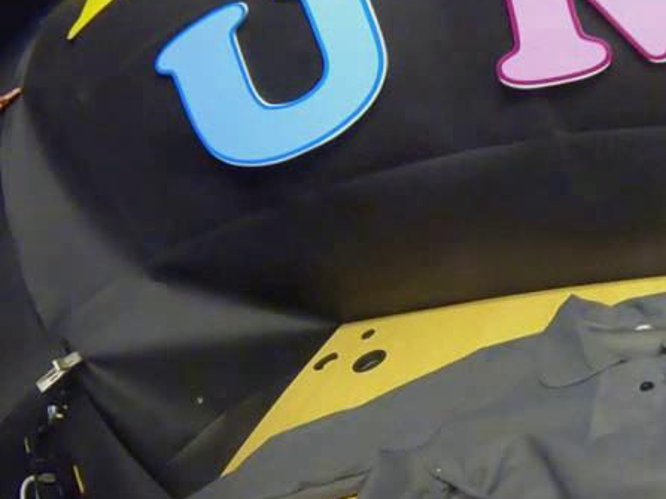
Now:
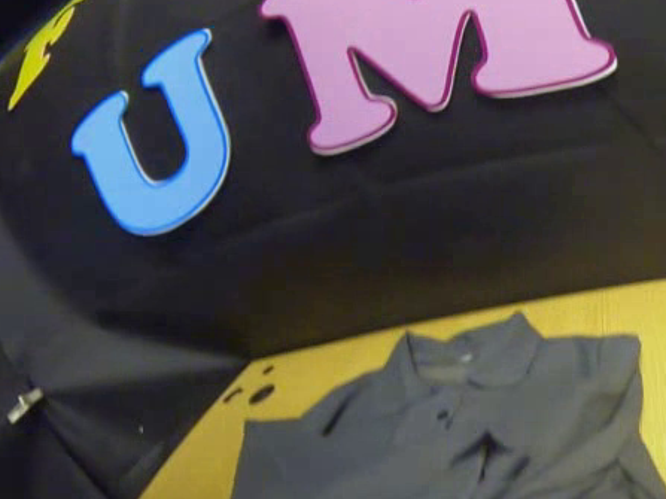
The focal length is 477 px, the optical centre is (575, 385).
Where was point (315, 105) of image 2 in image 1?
[513, 33]
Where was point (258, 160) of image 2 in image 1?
[420, 88]
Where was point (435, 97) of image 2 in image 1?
[660, 49]
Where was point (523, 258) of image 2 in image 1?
out of view
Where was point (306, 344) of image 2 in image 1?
[419, 307]
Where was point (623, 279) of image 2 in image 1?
out of view
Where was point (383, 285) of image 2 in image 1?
[541, 244]
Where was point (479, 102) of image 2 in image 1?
out of view
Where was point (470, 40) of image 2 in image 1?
out of view
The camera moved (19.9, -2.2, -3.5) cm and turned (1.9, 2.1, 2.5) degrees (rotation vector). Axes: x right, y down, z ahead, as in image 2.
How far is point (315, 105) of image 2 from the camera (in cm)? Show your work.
Match in image 1: (513, 33)
Lens distortion: too large to triangulate
Depth by eye ≈ 38.8 cm
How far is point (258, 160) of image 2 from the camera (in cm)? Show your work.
Match in image 1: (420, 88)
Lens distortion: too large to triangulate
Depth by eye ≈ 42.9 cm
